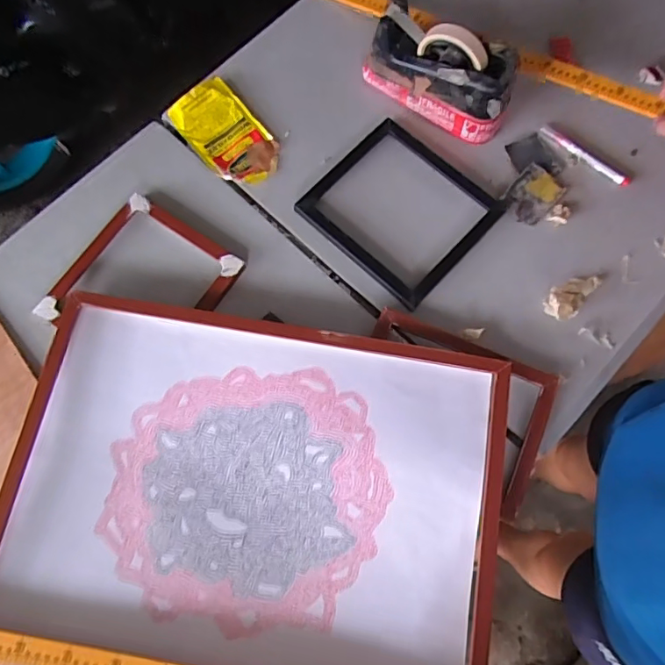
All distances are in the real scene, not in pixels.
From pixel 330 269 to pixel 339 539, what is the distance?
33.5cm

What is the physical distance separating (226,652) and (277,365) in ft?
1.03

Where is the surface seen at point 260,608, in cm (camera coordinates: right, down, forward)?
(-7.7, 29.9, 55.6)

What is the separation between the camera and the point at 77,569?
563 mm

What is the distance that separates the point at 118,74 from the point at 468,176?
1.18 m

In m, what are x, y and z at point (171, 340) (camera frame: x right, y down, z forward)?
(-0.198, 0.010, 0.632)

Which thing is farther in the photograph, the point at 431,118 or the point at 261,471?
the point at 431,118

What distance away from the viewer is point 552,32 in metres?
0.84

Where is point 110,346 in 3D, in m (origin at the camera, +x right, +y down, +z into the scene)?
(-0.274, 0.017, 0.632)

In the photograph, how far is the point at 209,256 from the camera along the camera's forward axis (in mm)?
668

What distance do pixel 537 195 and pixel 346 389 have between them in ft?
1.22

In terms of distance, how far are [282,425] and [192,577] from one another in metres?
0.19

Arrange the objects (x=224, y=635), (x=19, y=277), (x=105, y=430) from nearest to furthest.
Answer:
1. (x=224, y=635)
2. (x=105, y=430)
3. (x=19, y=277)

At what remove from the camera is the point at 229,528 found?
0.58 meters

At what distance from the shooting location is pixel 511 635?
1.20 metres

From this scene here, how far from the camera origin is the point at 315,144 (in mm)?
727

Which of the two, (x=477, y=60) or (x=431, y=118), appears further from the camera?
(x=431, y=118)

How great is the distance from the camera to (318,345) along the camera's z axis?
62.0 centimetres

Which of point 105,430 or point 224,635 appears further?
point 105,430

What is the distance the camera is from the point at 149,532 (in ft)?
1.90

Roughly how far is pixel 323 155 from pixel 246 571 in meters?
0.54

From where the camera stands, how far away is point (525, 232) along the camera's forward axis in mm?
681

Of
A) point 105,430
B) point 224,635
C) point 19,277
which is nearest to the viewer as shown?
point 224,635
